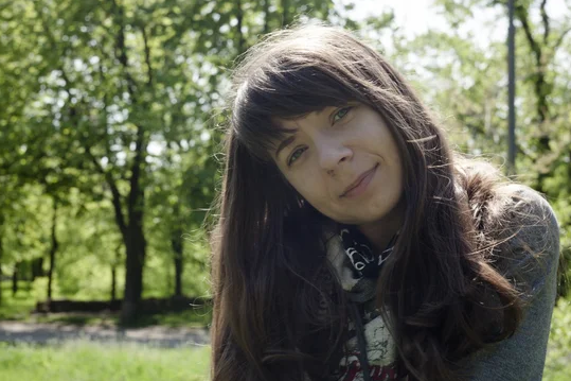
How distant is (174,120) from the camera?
12.4 metres

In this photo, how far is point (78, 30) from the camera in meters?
18.8

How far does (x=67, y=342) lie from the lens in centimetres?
1244

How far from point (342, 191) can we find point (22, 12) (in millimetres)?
21029

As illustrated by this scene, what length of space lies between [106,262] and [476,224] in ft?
107

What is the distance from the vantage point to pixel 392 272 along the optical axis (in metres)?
1.91

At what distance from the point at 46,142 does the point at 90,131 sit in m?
2.18

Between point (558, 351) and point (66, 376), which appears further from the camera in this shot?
point (66, 376)

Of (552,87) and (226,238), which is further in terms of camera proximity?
(552,87)

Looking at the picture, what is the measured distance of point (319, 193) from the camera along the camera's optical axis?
203 cm

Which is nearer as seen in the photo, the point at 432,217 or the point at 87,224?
the point at 432,217

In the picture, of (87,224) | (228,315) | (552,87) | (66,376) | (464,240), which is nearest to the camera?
(464,240)

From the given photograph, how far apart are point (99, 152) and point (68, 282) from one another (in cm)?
1983

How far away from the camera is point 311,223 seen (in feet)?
7.58

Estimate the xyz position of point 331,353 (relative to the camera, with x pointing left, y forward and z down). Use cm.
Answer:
(-12, 201, 42)

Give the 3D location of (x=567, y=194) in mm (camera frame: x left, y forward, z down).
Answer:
(-6064, 16697, 91)

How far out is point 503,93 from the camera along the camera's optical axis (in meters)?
21.4

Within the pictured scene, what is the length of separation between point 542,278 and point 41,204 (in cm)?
2991

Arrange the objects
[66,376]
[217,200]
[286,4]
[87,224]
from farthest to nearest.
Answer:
[87,224], [286,4], [66,376], [217,200]

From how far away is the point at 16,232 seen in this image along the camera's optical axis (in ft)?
96.5

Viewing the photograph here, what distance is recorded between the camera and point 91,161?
20.7m

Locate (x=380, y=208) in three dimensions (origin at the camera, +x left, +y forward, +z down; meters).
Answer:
(-0.24, 1.98, 0.05)

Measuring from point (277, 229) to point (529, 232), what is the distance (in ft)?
2.46
